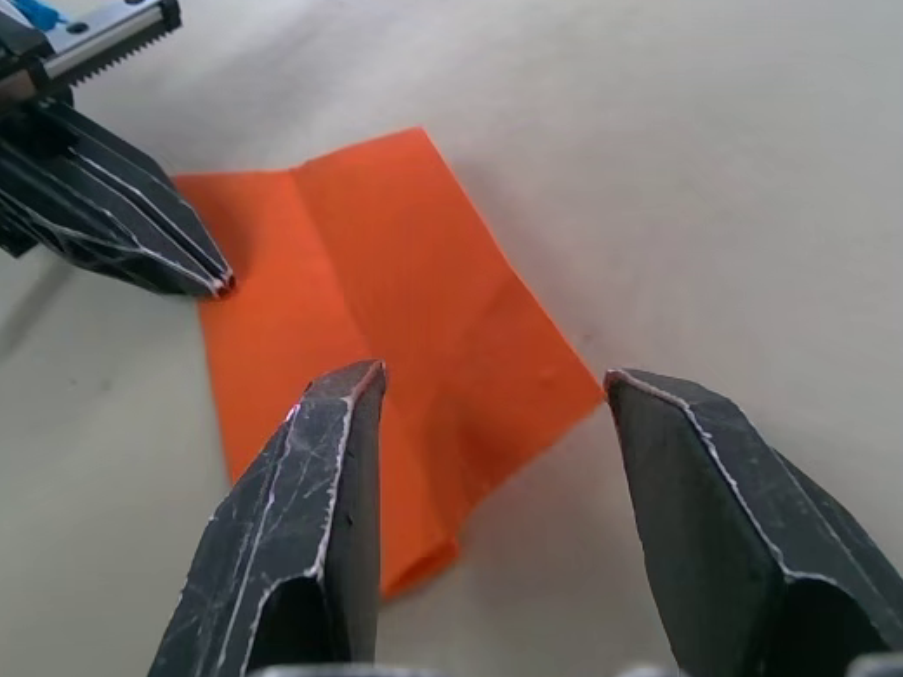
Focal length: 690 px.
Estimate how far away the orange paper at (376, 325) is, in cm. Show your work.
Physical size: about 7.2 cm
Endpoints: (222, 433), (493, 245)
Apparent size = sqrt((493 - 222)^2 + (433 - 245)^2) = 330 px
Depth = focal length * physical size / apparent size = 690 * 7.2 / 330 = 15.1 cm
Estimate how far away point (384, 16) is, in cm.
22.7
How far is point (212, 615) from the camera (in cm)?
5.7
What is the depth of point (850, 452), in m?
0.108
